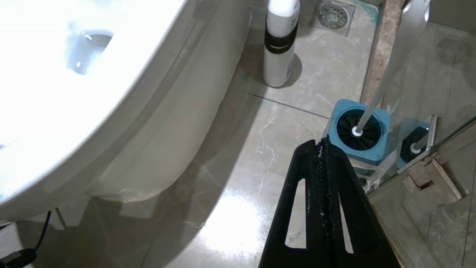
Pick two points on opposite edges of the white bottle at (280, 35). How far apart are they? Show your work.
Physical size: about 5.7 cm
Opposite edges: (264, 33), (295, 37)
Apparent size = sqrt((295 - 264)^2 + (37 - 33)^2) = 31 px
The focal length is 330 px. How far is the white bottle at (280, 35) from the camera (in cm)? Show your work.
Distance from the camera = focal length * physical size / apparent size = 330 * 5.7 / 31 = 60.7 cm
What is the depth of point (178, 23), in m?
0.34
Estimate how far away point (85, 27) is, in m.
0.53
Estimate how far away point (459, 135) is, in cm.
33.9
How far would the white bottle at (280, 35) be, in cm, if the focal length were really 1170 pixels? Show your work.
Distance from the camera = focal length * physical size / apparent size = 1170 * 5.7 / 31 = 215.1 cm
